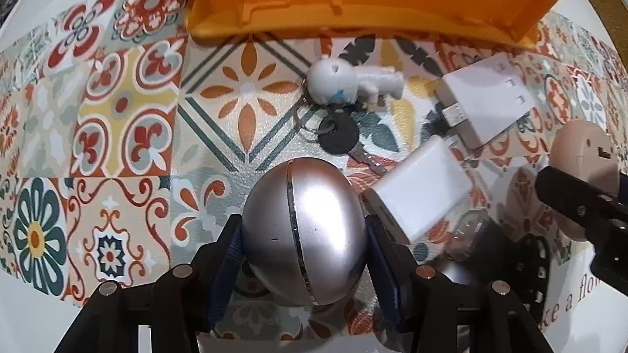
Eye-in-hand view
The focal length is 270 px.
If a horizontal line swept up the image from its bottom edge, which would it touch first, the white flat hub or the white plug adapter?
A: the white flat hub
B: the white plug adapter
B
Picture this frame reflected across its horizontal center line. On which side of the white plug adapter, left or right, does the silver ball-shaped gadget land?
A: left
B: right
A
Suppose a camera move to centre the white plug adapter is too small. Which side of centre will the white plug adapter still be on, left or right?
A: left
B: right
B
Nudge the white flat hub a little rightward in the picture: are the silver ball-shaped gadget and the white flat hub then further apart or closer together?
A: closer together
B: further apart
B
